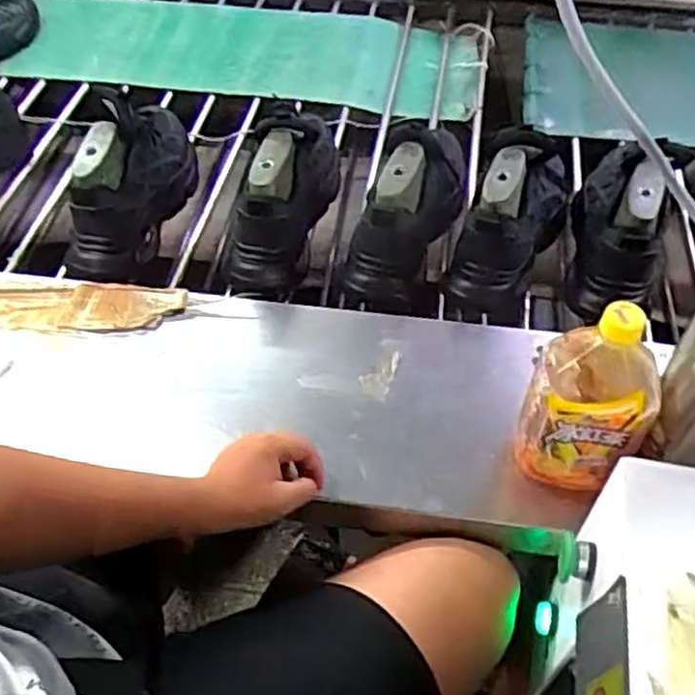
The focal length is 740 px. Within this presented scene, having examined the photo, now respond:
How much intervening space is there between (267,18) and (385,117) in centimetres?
40.7

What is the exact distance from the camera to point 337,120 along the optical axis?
125.4cm

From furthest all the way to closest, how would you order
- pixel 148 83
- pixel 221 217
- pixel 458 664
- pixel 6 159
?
1. pixel 221 217
2. pixel 148 83
3. pixel 6 159
4. pixel 458 664

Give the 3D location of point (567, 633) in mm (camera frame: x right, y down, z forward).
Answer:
(197, 256, 665)

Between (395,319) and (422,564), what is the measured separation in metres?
0.286

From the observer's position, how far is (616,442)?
626mm

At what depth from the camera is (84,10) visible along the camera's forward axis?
1.509 meters

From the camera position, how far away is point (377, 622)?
604 millimetres

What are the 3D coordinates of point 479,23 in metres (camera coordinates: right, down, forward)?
(0.263, -0.642, 1.475)

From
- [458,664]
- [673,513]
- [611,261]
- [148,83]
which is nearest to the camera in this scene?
[673,513]

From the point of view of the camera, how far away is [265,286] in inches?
35.89

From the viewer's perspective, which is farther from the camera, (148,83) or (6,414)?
(148,83)

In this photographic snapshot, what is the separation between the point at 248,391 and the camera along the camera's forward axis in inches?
30.45

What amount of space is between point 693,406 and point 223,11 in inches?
51.15

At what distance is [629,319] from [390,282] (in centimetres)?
37.2

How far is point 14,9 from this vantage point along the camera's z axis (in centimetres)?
145.2

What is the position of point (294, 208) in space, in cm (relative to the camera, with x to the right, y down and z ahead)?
(-6.2, -16.2, 86.4)

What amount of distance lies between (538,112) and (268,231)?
0.619m

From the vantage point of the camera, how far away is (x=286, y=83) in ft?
4.304

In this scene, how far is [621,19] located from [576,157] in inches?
17.52

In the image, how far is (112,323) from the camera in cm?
84.7

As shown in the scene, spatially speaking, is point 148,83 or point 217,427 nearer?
point 217,427
